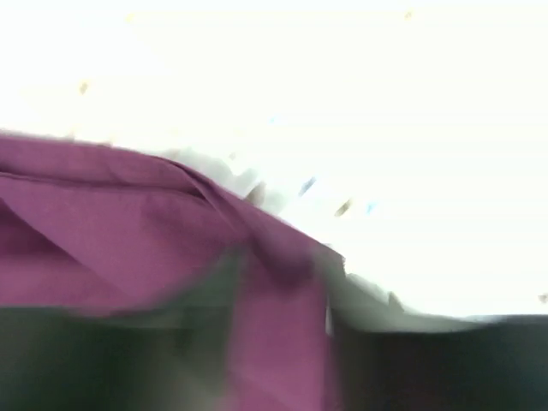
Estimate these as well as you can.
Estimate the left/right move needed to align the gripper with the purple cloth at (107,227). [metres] My estimate is 0.110 m left.
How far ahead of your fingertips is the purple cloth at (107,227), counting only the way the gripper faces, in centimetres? The purple cloth at (107,227) is 4.8 cm ahead.
